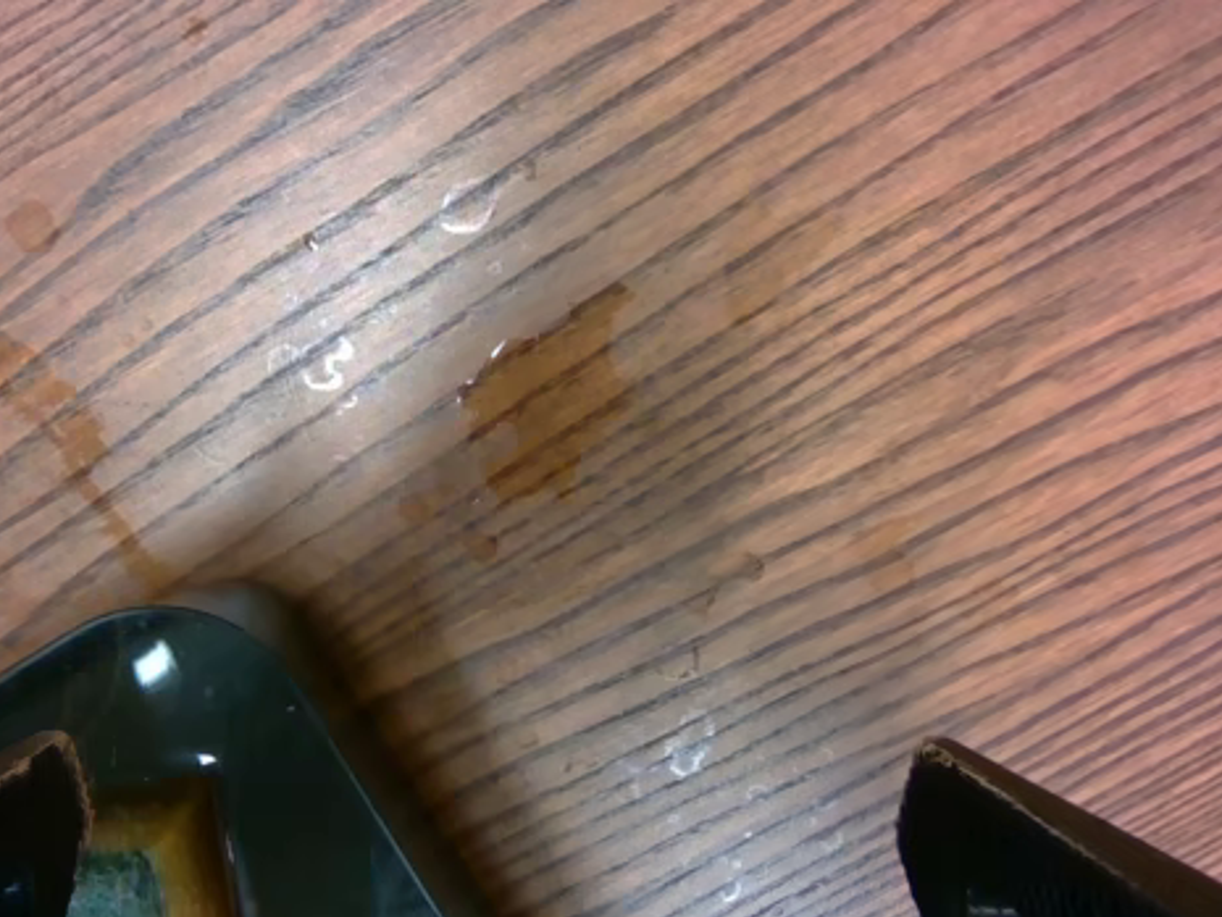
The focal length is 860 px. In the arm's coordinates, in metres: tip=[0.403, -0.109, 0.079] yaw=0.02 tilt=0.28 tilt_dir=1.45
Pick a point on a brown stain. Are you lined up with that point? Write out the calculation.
Brown stain: at (553, 377)
Spot straight below the gripper: (474, 576)
Error right in the picture ≈ 0.016 m
Error up in the picture ≈ 0.042 m
Picture right, in the arm's axes = (cos(yaw), sin(yaw)) = (cos(0.02), sin(0.02)) = (1.000, 0.020)
Picture up, in the arm's axes = (-sin(yaw), cos(yaw)) = (-0.020, 1.000)
Move = error right × picture right + error up × picture up = 0.016 × (1.000, 0.020) + 0.042 × (-0.020, 1.000) = (0.015, 0.042) m
Target = tip + move = (0.403, -0.109) + (0.015, 0.042) = (0.418, -0.067) m
Length of the move = √(0.015² + 0.042²) = 0.045 m
Lined up (within 0.02 m)? 0.045 ≥ 0.02, so no
